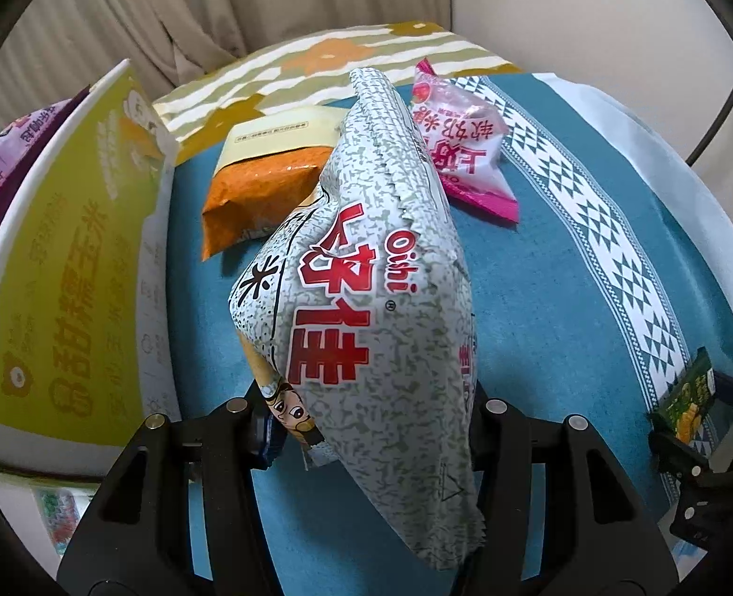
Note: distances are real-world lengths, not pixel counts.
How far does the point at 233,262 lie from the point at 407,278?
138mm

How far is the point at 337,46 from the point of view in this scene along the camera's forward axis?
0.653 meters

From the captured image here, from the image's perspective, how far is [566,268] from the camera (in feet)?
0.480

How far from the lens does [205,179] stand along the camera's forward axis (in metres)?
0.202

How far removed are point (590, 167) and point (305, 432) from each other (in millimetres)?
273

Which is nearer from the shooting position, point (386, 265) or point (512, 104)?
point (386, 265)

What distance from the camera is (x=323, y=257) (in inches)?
2.90

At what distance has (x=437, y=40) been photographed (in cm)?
62.4

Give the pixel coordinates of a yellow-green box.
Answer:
(71,272)

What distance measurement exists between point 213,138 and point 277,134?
557mm

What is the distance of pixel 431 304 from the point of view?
0.064m

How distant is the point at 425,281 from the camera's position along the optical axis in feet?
0.211

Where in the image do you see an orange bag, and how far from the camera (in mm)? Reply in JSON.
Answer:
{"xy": [259, 187], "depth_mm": 130}

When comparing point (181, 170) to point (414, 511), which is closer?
point (414, 511)

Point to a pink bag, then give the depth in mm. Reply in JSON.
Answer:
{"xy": [462, 144], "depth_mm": 148}

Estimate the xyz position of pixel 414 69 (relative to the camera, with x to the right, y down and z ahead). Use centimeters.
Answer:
(12.1, -57.1, 55.6)

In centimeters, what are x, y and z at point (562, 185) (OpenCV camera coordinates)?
(14.9, -8.2, 16.9)

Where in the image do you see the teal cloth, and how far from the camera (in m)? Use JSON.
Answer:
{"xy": [546, 291], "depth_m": 0.143}

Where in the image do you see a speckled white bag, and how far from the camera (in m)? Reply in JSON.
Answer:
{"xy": [368, 291], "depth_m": 0.067}

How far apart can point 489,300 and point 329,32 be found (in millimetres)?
1106

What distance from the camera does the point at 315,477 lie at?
0.119m
